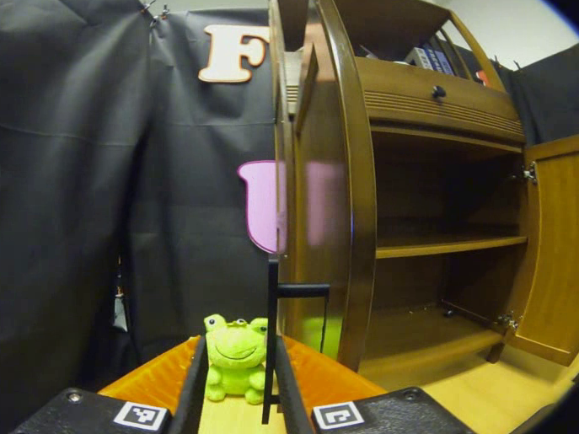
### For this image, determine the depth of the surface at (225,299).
680 millimetres.

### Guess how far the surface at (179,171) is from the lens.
650 millimetres.

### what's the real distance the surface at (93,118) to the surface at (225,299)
592 millimetres.

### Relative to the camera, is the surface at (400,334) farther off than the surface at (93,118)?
Yes.

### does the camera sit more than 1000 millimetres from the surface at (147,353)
No.

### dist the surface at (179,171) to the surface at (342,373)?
669 millimetres.

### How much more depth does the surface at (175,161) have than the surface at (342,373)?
549 millimetres.

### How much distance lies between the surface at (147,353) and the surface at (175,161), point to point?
585 millimetres.

